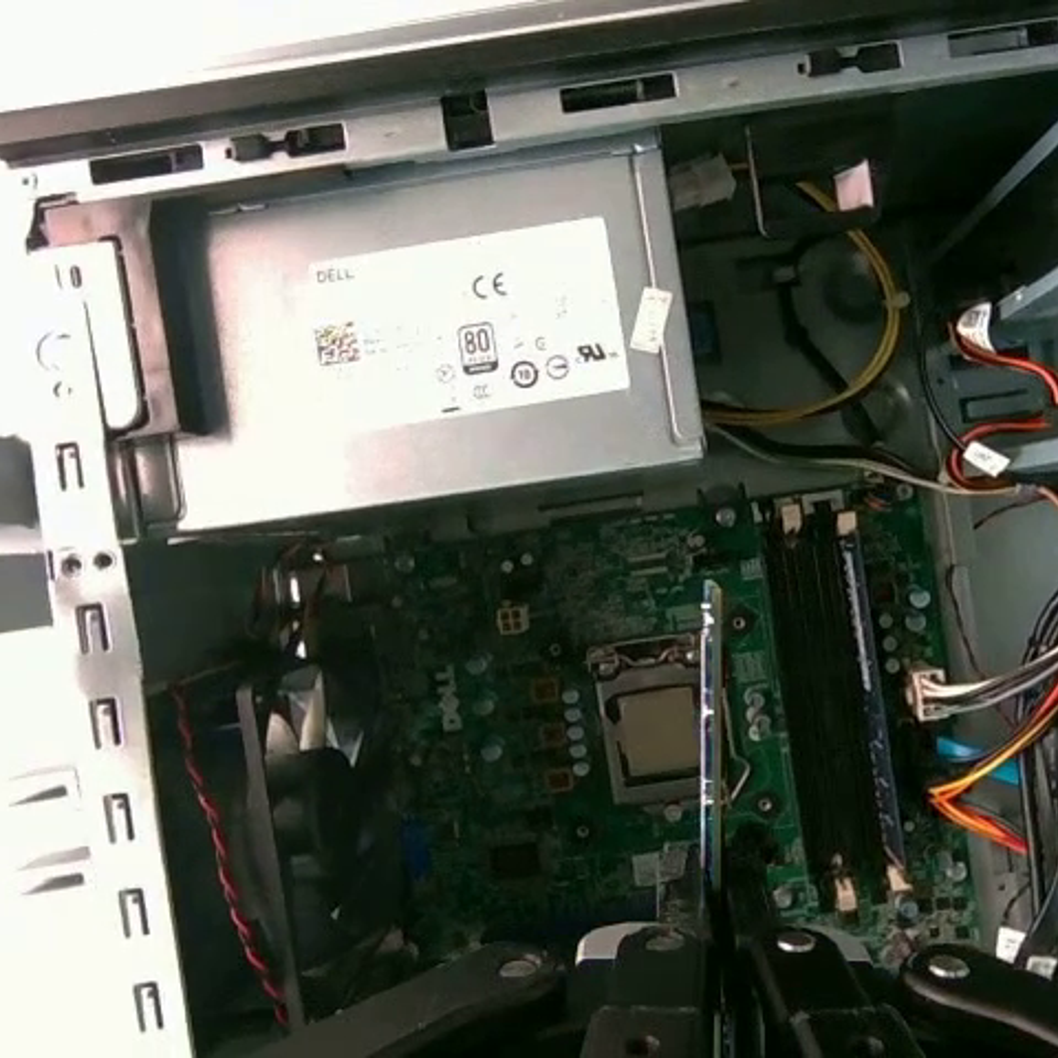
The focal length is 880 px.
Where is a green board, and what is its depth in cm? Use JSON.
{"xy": [525, 849], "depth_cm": 35.3}
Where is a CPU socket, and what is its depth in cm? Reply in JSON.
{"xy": [649, 677], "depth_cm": 35.0}
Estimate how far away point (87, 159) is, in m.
0.203
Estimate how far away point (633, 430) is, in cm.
21.2
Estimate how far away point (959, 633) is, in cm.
36.3
